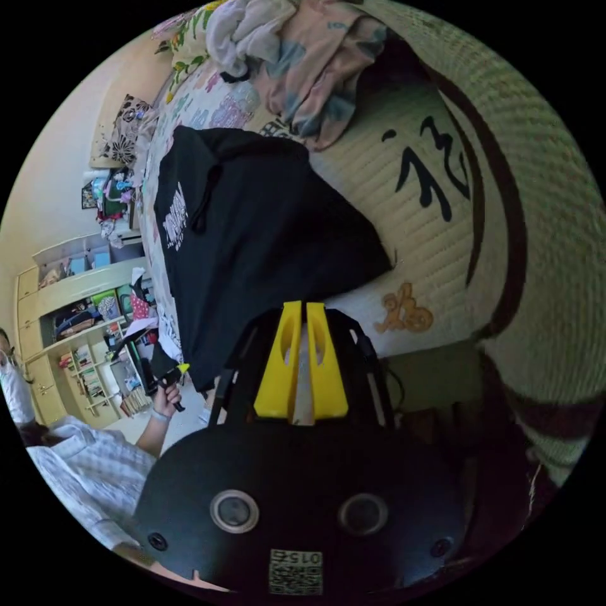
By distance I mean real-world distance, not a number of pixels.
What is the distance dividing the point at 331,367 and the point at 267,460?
45 mm

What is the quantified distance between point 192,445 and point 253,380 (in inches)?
1.41

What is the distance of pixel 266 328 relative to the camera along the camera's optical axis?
98 mm

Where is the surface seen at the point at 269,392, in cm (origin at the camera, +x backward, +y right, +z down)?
(-6.5, -1.4, 3.3)

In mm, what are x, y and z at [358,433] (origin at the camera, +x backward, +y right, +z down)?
(-46, 17, 39)

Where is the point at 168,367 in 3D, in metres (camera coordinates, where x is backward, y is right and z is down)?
(-0.636, -0.614, 0.264)

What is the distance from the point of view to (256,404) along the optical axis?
0.060m

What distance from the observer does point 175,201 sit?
317 millimetres

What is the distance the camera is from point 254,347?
8.6 cm

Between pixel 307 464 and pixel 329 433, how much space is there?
1.2cm

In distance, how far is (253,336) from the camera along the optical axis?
0.092 m

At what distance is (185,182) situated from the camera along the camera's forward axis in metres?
0.272

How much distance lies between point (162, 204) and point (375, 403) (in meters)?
0.653

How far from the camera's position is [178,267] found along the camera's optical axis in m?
0.353

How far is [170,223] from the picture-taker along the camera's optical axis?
35.8 cm

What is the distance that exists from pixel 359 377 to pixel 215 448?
6.0 centimetres

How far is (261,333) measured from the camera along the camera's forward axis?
3.70 inches
